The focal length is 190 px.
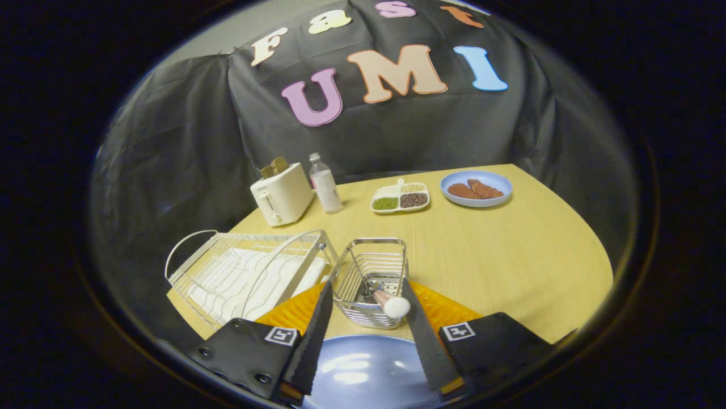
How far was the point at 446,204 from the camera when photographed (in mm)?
419

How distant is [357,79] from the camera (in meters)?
0.572

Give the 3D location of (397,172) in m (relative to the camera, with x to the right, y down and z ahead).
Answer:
(0.132, -0.195, 0.784)

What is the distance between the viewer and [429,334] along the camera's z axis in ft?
0.229

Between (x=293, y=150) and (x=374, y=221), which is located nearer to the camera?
(x=374, y=221)

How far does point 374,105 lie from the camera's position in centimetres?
63.4

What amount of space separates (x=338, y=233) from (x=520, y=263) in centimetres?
39.4

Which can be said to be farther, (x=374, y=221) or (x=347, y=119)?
(x=347, y=119)

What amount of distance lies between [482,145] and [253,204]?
1172 millimetres

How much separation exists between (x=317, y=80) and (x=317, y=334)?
940mm

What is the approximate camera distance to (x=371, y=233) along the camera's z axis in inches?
15.99

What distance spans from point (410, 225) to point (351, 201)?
0.789ft

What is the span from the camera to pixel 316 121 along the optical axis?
0.735 metres

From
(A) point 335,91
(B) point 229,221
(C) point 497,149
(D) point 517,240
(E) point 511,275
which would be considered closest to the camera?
(E) point 511,275

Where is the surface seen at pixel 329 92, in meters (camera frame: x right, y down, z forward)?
(-0.164, -0.597, 0.635)

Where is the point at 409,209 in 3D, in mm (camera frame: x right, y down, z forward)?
(98, -7, 424)

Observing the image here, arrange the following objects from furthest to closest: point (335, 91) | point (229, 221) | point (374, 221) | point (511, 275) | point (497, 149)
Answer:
point (229, 221)
point (335, 91)
point (497, 149)
point (374, 221)
point (511, 275)

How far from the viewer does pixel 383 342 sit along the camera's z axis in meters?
0.168

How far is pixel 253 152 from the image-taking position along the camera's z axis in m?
0.873

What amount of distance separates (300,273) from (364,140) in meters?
0.686

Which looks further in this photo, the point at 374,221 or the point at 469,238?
the point at 374,221

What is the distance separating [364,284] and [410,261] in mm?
95

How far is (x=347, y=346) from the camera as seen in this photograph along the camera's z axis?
0.564ft
